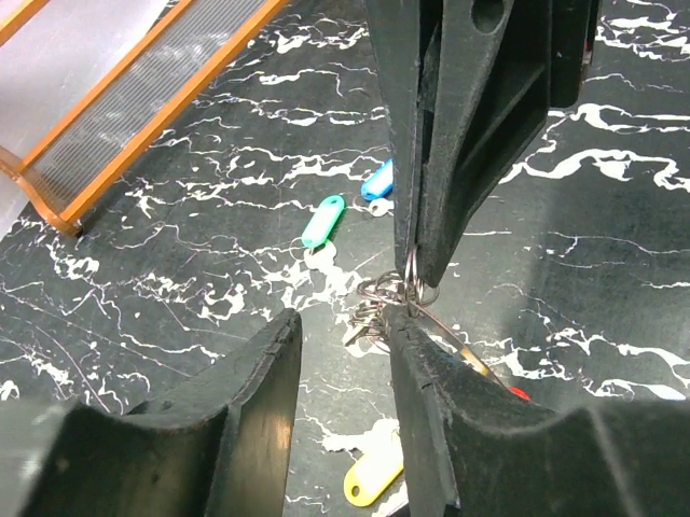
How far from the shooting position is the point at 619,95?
1.026 ft

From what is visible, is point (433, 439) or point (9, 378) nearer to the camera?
point (433, 439)

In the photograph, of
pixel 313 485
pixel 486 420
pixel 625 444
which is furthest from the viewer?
pixel 313 485

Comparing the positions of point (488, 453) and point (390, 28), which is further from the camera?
point (390, 28)

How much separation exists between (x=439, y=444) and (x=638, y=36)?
0.377m

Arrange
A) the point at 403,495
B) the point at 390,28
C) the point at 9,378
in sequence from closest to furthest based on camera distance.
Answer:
1. the point at 390,28
2. the point at 403,495
3. the point at 9,378

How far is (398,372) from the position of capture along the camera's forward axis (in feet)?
0.406

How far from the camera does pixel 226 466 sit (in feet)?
0.203

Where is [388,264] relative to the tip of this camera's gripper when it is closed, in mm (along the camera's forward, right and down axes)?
(174, 30, -15)

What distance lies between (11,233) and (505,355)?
0.574m

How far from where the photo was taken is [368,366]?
293mm

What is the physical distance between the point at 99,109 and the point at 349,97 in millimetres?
360

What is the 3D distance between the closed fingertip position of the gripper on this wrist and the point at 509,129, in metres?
0.087

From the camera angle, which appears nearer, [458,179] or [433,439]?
[433,439]

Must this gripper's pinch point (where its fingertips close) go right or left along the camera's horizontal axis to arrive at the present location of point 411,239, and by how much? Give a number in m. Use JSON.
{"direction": "right", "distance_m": 0.021}

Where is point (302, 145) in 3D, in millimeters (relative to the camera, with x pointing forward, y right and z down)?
(418, -38, -101)

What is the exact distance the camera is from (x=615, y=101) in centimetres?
31.1

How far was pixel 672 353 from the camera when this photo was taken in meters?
0.231

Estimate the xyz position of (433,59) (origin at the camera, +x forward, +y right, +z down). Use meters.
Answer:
(0.130, 0.025, -0.056)

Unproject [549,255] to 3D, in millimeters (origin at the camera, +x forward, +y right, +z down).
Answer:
(280, 124, -2)

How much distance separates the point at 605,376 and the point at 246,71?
17.89 inches

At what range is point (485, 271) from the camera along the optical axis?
0.292 meters

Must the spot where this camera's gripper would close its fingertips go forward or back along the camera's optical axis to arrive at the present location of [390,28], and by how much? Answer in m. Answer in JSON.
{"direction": "back", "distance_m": 0.021}

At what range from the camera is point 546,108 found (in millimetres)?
162

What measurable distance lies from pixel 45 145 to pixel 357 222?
46.9 cm

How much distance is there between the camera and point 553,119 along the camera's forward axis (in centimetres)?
32.5

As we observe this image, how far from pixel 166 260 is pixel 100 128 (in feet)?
0.844
